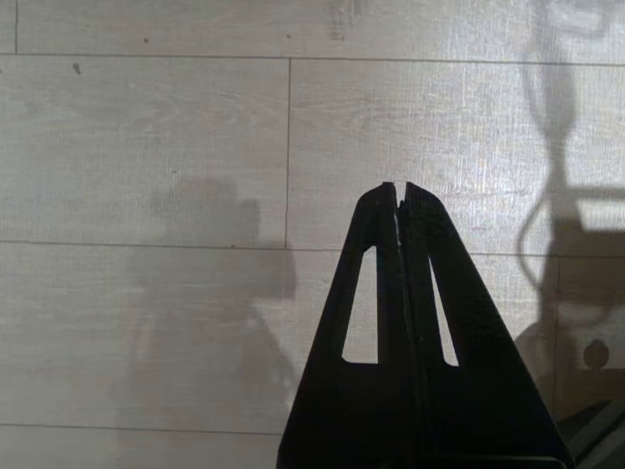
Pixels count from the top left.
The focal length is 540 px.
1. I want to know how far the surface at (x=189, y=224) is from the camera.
It's 576 millimetres away.
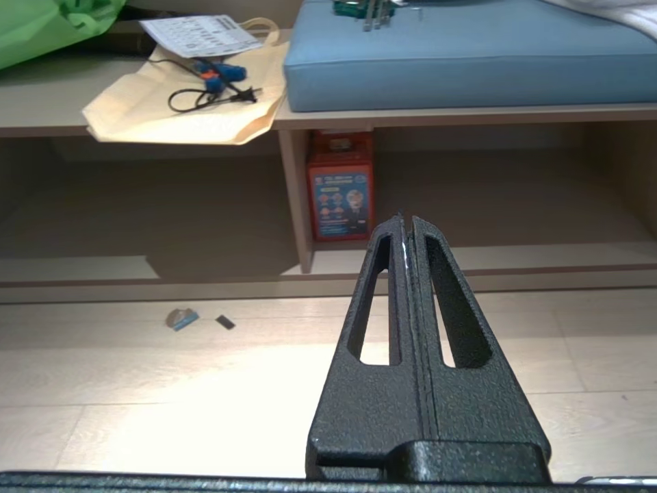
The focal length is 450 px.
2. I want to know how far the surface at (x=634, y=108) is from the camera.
It's 682 millimetres away.
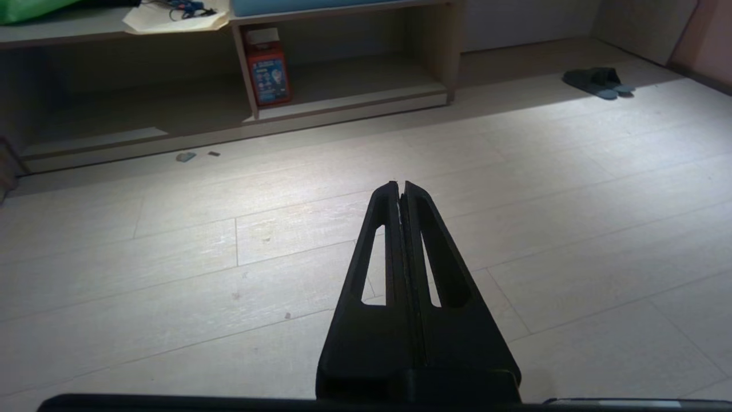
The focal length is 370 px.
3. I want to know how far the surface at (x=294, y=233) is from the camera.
It's 1048 millimetres away.
